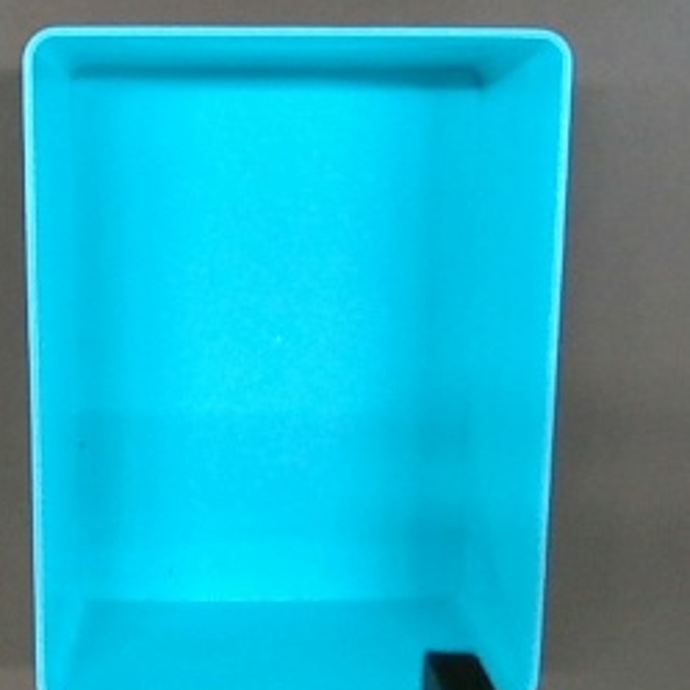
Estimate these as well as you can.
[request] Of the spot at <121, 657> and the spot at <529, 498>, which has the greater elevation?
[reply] the spot at <529, 498>
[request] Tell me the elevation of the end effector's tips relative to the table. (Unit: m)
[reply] about 0.419 meters
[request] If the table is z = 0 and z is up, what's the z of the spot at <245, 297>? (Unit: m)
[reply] about 0.000 meters
